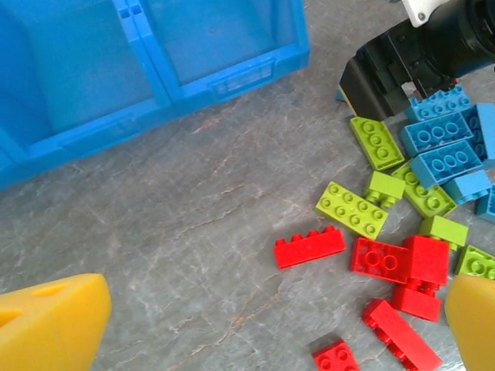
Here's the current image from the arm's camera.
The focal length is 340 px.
### Starting at the middle of the photo, does the path to the red lego @ (324, 245) head away from or towards the right border?
1) towards
2) away from
1)

### Splitting the photo into two halves along a vertical line through the gripper, is the studs-up red brick @ (335, 357) found in the left or right part?
1) left
2) right
2)

### With y growing downward, would a filter keeping objects whose y is greater than the y of the studs-up red brick @ (335, 357) keep the red lego @ (324, 245)?
1) no
2) yes
1)

### If you index the photo as a matrix with rows counted from the top, does the studs-up red brick @ (335, 357) sit in a later row than the red lego @ (324, 245)?
1) yes
2) no
1)

### From the point of view of a person staring straight into this camera, is the red lego @ (324, 245) toward their right or left?
1) right
2) left
2)

